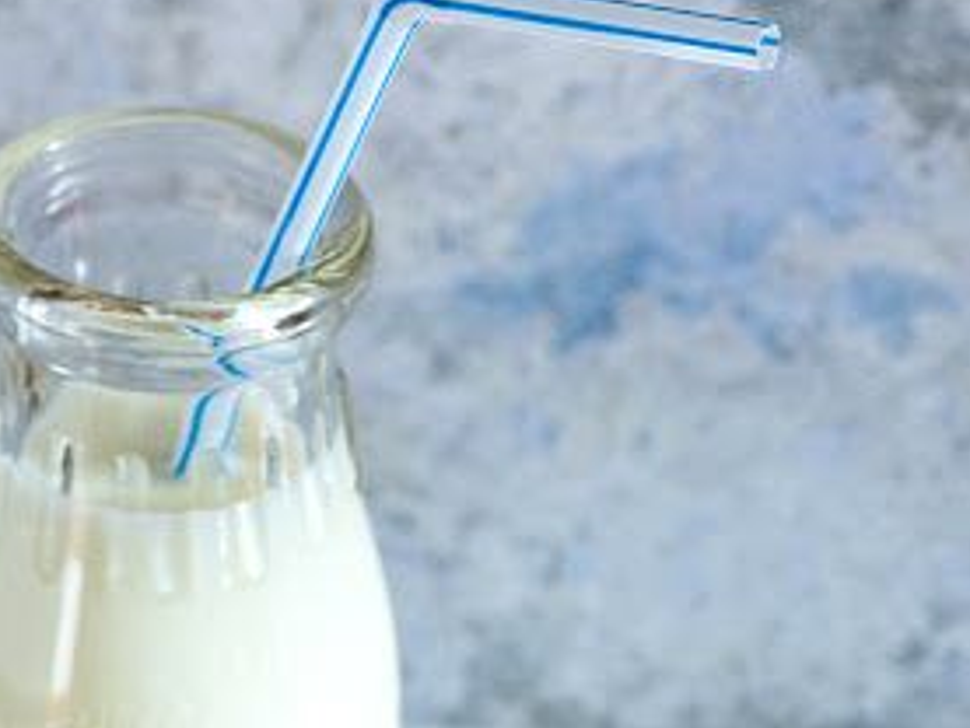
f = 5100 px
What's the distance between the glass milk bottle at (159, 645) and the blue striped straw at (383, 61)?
3.3 in
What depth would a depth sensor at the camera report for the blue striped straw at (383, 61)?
24.7 in
